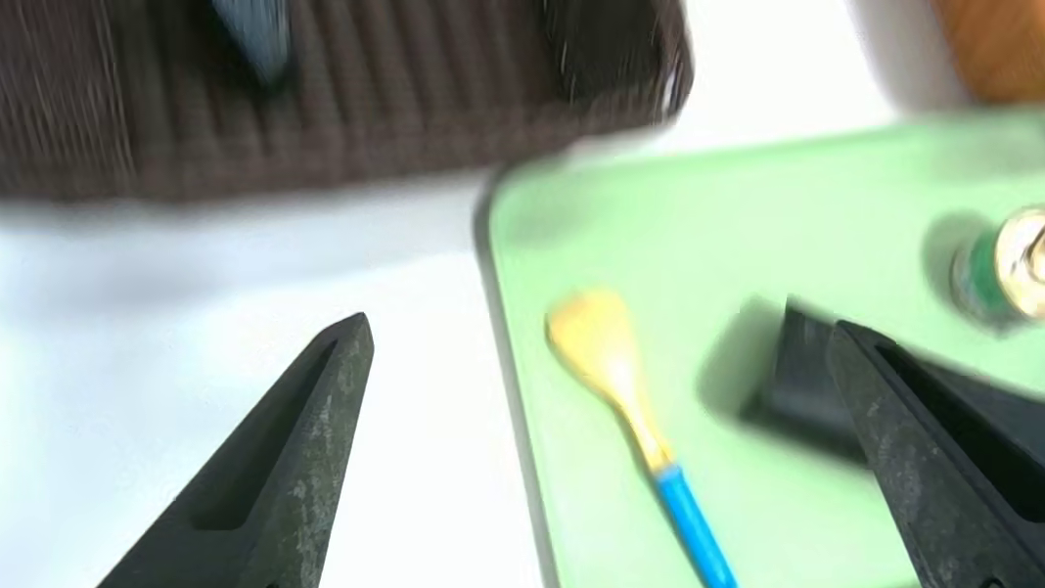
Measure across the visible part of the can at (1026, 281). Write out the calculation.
True span ~ 6.1 cm
Edge pixels: (1017, 213), (1032, 322)
Apparent span = sqrt((1032 - 1017)**2 + (322 - 213)**2) = 110 px
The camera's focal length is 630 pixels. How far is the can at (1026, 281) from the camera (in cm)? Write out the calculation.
Depth = focal length * true span / apparent span = 630 * 6.1 / 110 = 34.9 cm
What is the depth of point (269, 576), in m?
0.074
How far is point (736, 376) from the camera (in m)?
0.346
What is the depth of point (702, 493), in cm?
33.1
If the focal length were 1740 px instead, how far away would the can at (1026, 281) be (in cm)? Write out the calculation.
Depth = focal length * true span / apparent span = 1740 * 6.1 / 110 = 96.5 cm
